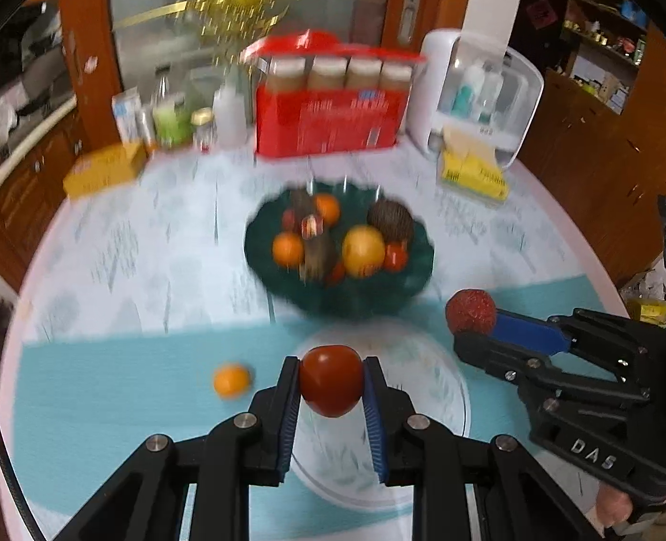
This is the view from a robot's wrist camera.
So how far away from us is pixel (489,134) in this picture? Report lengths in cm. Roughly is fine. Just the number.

50

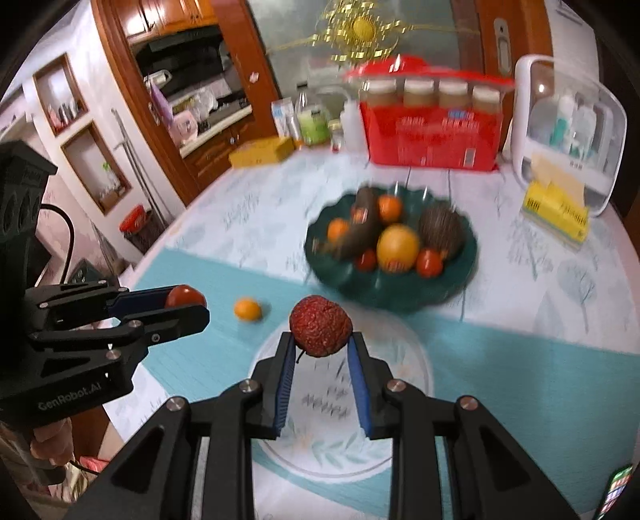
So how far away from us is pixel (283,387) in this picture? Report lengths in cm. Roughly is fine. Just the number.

9

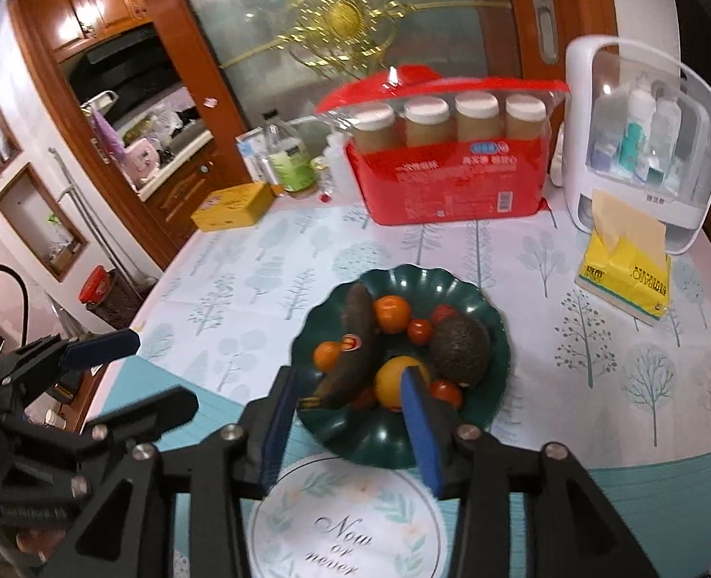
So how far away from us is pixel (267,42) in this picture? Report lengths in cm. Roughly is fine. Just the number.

45

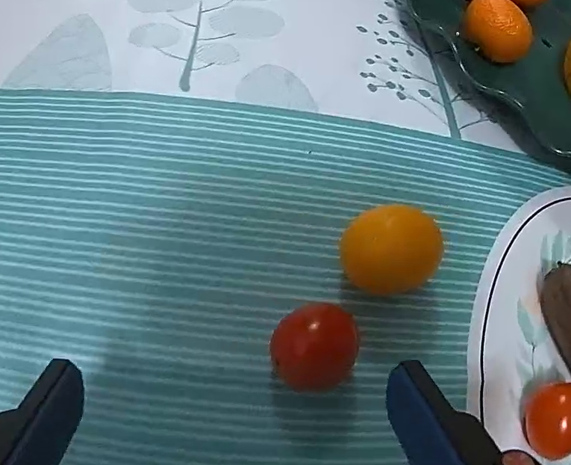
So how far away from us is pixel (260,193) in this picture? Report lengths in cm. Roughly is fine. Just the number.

17

